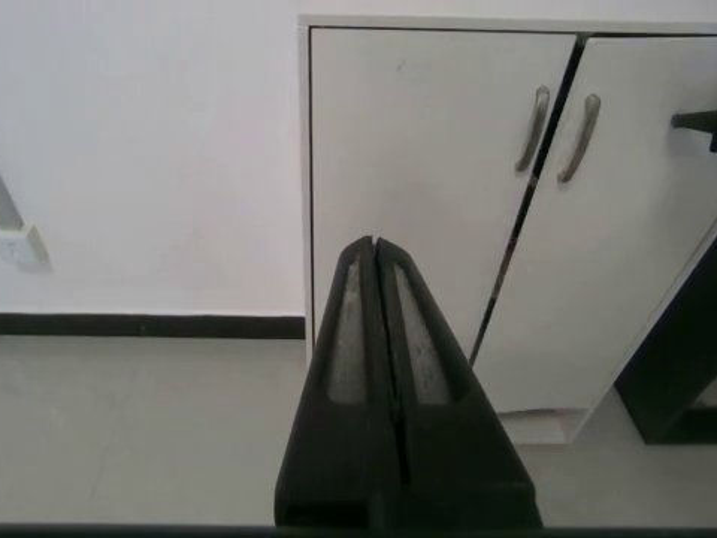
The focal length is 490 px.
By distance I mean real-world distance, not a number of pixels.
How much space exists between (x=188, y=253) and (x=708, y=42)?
81.6 centimetres

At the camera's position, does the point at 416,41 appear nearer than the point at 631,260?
Yes

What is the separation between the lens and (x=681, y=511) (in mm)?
892

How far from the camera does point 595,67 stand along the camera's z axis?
468 millimetres

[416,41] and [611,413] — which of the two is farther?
[611,413]

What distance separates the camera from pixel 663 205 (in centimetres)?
58.0

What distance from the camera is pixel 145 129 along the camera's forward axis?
76.5 centimetres

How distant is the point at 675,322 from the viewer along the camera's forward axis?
87.3 cm

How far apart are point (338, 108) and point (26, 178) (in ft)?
2.126

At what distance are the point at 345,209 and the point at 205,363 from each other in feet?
2.090

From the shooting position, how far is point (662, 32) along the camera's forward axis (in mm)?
451

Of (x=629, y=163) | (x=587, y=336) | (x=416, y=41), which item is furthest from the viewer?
(x=587, y=336)

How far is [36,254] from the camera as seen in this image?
89.1 cm

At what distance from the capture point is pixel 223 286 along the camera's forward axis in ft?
3.255

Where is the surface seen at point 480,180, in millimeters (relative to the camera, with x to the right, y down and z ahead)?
(130, -96, 538)

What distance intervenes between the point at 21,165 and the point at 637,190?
2.980ft

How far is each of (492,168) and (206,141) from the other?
472 mm

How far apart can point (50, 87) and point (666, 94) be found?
80.0 centimetres

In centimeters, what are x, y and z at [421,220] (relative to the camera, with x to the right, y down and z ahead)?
(7.1, -5.5, 56.7)

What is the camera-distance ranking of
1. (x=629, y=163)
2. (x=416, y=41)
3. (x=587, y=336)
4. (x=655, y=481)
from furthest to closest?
(x=655, y=481)
(x=587, y=336)
(x=629, y=163)
(x=416, y=41)

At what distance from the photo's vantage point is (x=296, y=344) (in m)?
1.082

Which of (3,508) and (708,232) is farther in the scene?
(3,508)

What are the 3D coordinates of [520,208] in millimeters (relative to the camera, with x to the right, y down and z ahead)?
(186, -70, 579)
